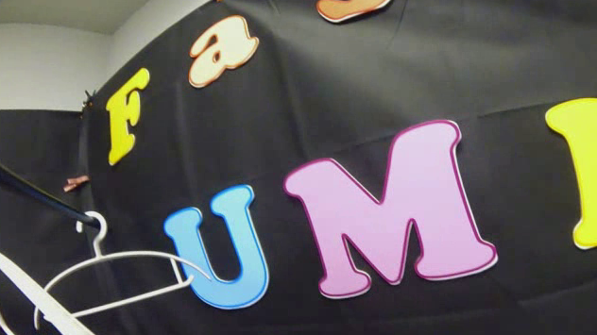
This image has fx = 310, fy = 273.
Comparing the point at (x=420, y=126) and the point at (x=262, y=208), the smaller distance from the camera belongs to the point at (x=420, y=126).
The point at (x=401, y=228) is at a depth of 47.0 cm.
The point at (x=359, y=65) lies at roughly 56.4 cm from the camera.
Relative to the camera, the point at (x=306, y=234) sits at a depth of 56.7 cm.
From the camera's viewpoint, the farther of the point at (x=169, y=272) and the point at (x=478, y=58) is the point at (x=169, y=272).
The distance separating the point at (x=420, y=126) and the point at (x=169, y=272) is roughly 75.2 cm.
